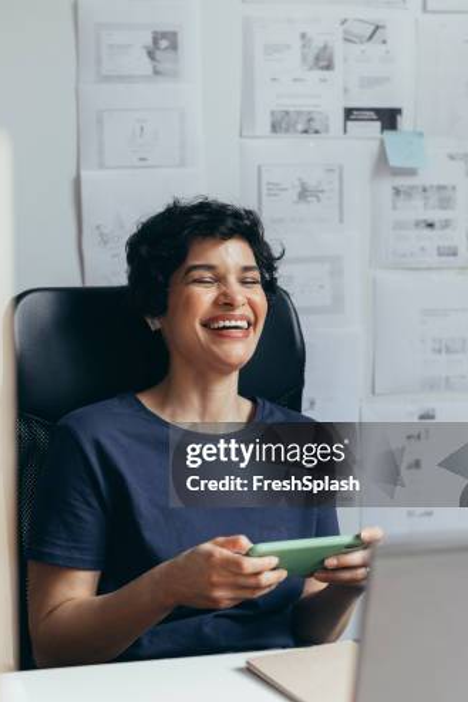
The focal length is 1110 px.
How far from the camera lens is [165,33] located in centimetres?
208

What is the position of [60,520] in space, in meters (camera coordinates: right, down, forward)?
(-0.25, 0.24, 1.58)

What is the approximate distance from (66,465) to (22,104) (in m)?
0.77

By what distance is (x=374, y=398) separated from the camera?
2.25 m

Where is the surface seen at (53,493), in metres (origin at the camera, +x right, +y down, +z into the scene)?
(-0.26, 0.21, 1.61)

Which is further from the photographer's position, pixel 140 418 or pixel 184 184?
pixel 184 184

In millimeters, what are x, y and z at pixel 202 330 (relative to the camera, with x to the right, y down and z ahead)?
(-49, -32, 1743)

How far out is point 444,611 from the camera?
690mm

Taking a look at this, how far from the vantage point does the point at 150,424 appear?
1692 mm

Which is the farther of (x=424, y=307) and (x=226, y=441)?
(x=424, y=307)

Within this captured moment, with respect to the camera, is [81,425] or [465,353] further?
[465,353]

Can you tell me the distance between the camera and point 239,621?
1.59 meters

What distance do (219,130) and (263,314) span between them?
0.52 meters

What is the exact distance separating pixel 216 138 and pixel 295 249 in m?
0.26

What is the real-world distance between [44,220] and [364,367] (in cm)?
70

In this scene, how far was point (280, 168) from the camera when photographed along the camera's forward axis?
2159 mm

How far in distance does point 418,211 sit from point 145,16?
661 millimetres

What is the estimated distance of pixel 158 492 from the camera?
1.63 meters

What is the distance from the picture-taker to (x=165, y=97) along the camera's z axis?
6.87ft

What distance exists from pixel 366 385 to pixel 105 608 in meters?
0.93

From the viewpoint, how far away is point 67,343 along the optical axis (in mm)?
1715
